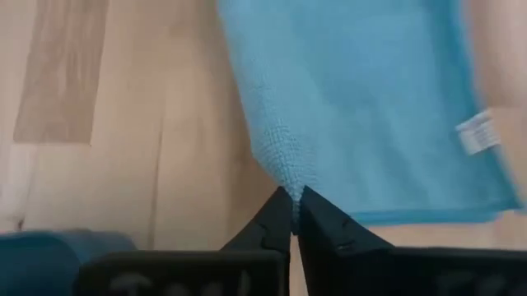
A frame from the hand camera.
[request] jaws left of the towel at (361, 107)? True or false?
[reply] true
[request] The towel at (361, 107) needs to end up where the small white label at (477, 131) is; how far left/right, up/down and forward/back should it go by the camera's axes? Round it.
[reply] right by 3 inches, then down by 1 inch, then forward by 0 inches
